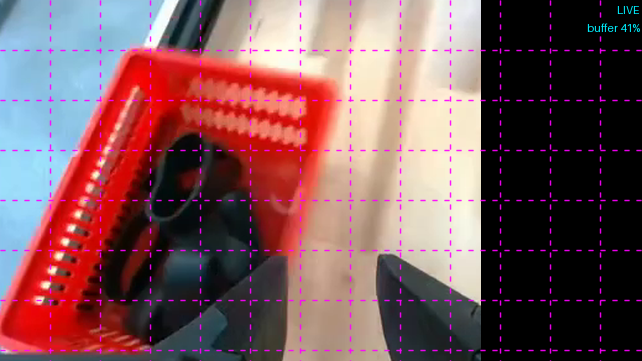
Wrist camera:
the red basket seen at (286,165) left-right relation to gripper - left
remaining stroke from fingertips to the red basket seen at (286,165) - 12.6 cm
